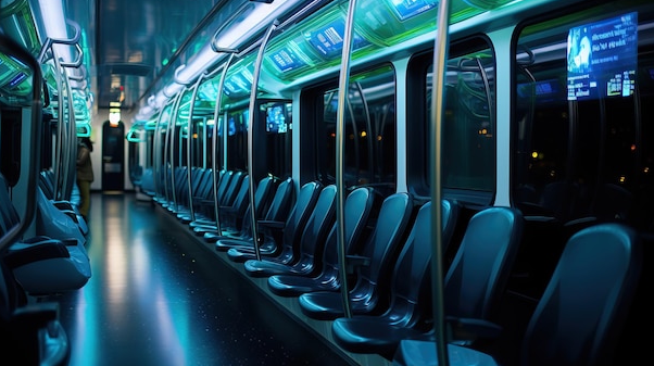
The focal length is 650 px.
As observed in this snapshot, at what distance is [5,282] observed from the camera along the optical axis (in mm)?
2565

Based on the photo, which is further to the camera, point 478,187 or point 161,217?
point 161,217

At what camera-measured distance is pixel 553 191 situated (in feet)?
12.8

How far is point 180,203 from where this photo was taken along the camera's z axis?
12.3 m

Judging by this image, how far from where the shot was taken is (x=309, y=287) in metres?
4.18

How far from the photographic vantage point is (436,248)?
7.35 ft

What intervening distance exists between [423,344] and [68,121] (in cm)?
622

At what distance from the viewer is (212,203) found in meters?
8.01

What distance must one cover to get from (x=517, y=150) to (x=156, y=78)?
35.3ft

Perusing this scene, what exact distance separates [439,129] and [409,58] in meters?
2.62

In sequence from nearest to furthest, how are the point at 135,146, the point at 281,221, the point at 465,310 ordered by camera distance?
the point at 465,310
the point at 281,221
the point at 135,146

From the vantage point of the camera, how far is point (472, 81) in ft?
15.9

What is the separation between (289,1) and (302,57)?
154cm

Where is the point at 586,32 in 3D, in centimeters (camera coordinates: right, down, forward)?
(134, -78, 338)

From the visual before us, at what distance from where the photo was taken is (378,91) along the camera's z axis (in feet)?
27.0

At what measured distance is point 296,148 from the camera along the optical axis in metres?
6.76

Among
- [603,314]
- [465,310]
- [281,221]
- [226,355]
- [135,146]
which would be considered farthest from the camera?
[135,146]

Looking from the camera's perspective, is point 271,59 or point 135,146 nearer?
point 271,59

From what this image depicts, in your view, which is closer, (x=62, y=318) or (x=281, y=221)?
(x=62, y=318)

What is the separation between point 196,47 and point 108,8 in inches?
86.7

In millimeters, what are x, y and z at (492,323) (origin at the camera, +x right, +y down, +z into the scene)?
(640, 541, 2515)

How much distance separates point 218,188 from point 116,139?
56.8 feet

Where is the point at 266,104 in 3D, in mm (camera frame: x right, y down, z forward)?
(-744, -966, 8040)
